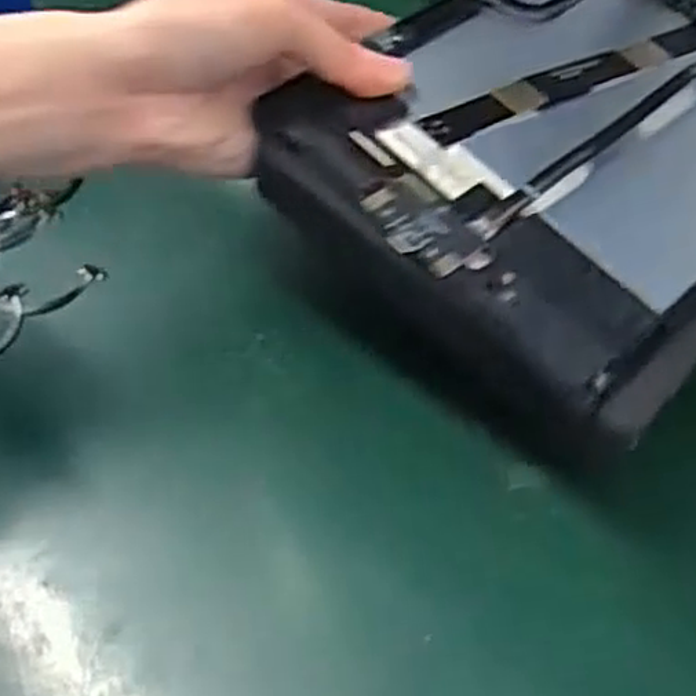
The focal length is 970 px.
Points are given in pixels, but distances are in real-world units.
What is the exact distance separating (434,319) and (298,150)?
0.072 meters

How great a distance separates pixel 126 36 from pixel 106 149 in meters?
0.036

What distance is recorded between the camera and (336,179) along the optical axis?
0.310 metres

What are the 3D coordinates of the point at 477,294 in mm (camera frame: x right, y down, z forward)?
(39, -16, 294)

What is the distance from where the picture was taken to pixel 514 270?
0.978 feet

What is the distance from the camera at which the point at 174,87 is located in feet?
0.989

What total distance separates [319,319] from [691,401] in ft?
0.431

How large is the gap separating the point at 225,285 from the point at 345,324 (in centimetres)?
5.2

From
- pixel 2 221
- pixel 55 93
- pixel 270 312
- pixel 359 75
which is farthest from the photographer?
pixel 2 221

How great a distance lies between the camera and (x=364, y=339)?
349 mm

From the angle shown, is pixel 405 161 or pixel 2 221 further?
pixel 2 221

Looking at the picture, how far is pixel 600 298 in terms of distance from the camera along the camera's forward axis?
0.296 metres

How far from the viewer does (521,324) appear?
290mm

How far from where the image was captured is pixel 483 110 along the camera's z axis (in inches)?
13.31

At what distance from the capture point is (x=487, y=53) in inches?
14.32

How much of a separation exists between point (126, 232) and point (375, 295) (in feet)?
0.415

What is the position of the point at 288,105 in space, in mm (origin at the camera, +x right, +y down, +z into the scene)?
(-20, -84, 328)

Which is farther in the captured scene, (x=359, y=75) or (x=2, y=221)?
(x=2, y=221)

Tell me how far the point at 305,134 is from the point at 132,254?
0.106 meters

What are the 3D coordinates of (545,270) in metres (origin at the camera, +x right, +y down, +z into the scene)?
(0.061, -0.024, 0.299)

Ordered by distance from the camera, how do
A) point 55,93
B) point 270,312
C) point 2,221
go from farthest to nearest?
point 2,221 → point 270,312 → point 55,93

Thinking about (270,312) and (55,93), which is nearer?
(55,93)

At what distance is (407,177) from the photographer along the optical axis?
312 mm
